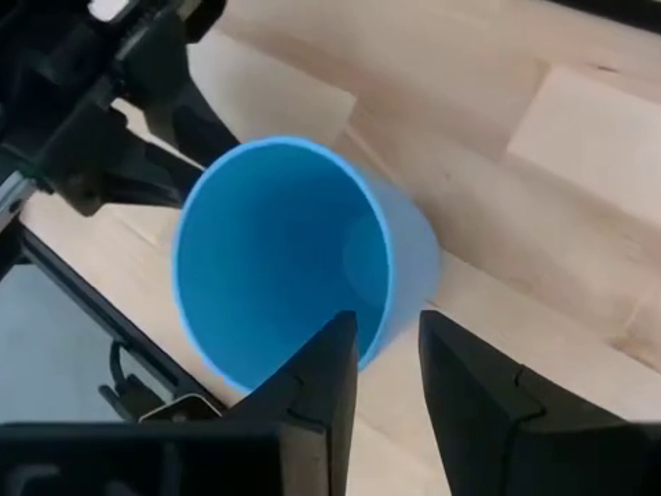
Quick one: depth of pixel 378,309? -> 21.6 cm.
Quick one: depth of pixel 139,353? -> 29.5 cm.
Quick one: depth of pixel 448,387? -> 8.3 cm.
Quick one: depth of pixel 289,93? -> 23.8 cm.
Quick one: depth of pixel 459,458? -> 7.9 cm.
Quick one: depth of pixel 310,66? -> 23.3 cm.
